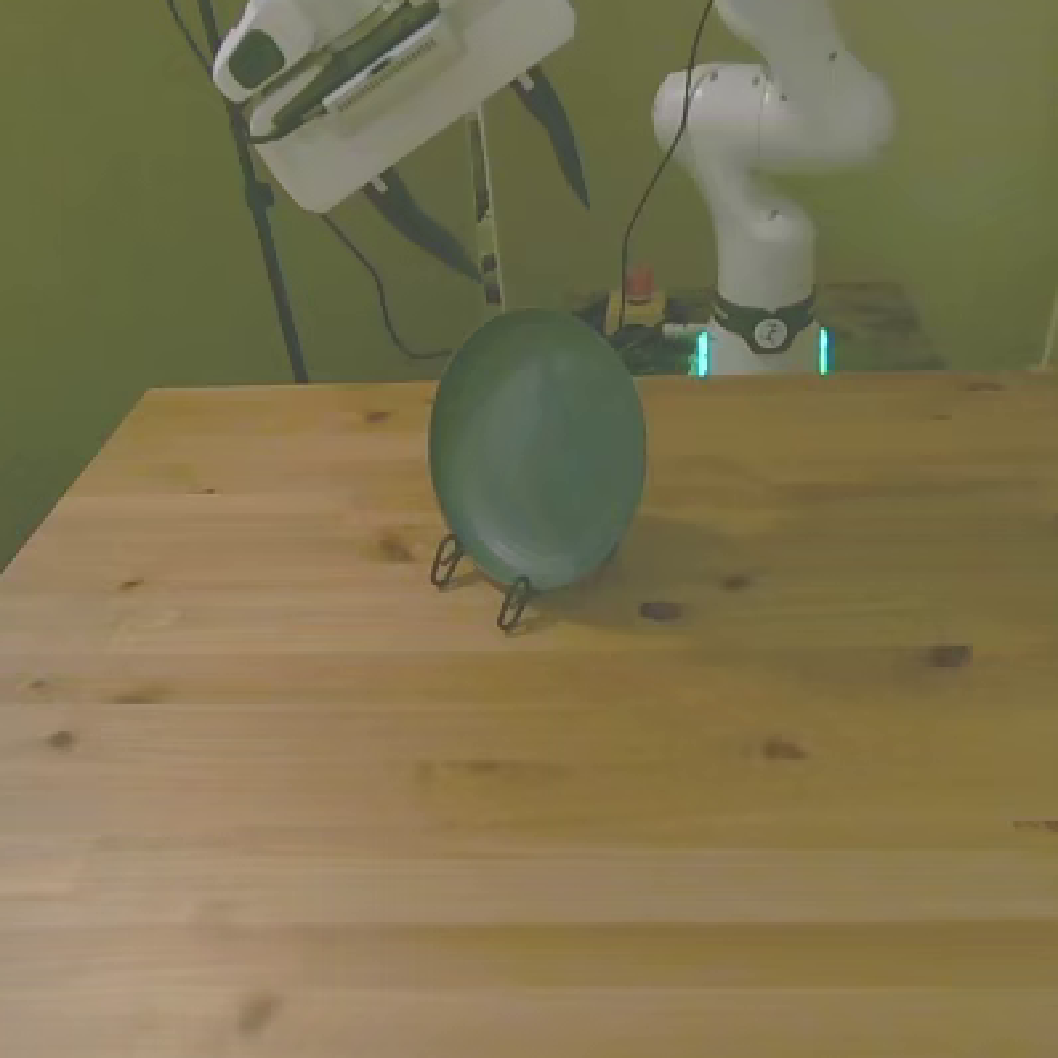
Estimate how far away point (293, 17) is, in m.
0.538
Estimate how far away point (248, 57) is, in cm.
55.3
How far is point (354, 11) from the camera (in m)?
0.539
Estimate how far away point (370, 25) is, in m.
0.556
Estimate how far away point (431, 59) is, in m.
0.586
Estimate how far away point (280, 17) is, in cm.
53.9
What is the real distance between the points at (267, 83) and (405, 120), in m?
0.079
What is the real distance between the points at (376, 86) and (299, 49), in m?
0.050
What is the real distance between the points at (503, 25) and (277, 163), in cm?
15.3
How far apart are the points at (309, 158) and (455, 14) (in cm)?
11.9
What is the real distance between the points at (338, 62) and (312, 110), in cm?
3.3
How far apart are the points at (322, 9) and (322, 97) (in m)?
0.062
